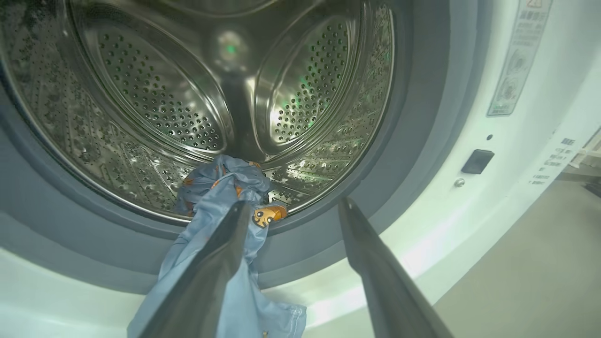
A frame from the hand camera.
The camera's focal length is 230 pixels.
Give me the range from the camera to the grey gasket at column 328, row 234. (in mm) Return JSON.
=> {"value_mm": 243}
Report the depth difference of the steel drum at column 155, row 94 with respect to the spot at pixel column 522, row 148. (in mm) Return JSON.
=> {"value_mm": 257}
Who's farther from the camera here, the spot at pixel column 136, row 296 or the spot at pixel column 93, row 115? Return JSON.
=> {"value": "spot at pixel column 93, row 115"}
